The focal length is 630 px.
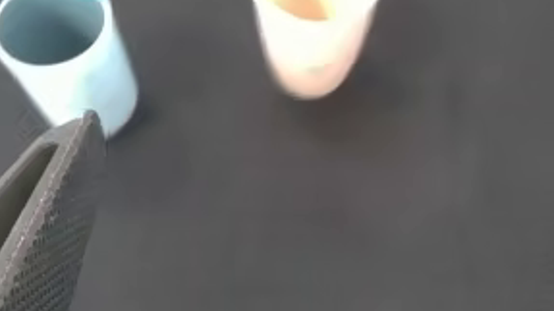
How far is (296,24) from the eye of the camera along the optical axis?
0.376 meters

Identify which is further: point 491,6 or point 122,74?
point 491,6

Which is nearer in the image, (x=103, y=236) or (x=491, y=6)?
(x=103, y=236)

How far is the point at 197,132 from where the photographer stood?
45.8cm

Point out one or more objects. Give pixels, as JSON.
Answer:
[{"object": "teal cup", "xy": [64, 47]}]

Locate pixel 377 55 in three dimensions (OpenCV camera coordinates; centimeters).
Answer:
(7.8, -7.7, 48.6)

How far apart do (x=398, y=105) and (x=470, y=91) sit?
0.056 metres

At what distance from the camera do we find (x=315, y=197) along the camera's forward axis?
43.4 cm

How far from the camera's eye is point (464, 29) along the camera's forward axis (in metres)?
0.497

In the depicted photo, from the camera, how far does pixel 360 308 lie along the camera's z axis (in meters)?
0.400

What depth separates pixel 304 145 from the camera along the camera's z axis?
1.484 feet

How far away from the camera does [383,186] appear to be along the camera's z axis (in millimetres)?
438

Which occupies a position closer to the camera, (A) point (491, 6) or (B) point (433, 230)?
(B) point (433, 230)

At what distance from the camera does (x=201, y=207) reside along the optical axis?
0.432m

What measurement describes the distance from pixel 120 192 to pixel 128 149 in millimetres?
33

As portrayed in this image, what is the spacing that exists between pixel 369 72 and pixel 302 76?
70 millimetres

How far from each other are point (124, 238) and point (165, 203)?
36 mm

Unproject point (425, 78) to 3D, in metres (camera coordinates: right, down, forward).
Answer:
(0.113, -0.059, 0.477)
